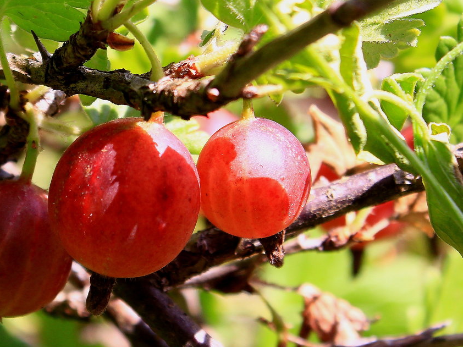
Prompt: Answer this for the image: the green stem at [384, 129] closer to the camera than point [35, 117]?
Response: yes

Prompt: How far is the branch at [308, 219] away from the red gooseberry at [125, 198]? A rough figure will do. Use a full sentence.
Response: The segment joining the branch at [308, 219] and the red gooseberry at [125, 198] has a length of 4 centimetres.

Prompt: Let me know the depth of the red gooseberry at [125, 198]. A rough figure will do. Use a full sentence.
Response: The distance from the camera to the red gooseberry at [125, 198] comes out to 9 centimetres.

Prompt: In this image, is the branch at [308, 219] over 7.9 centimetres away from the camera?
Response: yes

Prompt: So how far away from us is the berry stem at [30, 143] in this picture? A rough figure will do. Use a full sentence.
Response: From the lens, the berry stem at [30, 143] is about 11 centimetres away.

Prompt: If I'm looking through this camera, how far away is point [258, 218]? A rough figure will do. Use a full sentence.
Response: The range from the camera to point [258, 218] is 10 centimetres.

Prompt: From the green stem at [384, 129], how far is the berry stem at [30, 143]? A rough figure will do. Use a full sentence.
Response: The straight-line distance between the green stem at [384, 129] and the berry stem at [30, 143] is 5 centimetres.

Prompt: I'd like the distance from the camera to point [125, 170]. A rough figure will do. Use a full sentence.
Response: The estimated depth of point [125, 170] from the camera is 9 centimetres.

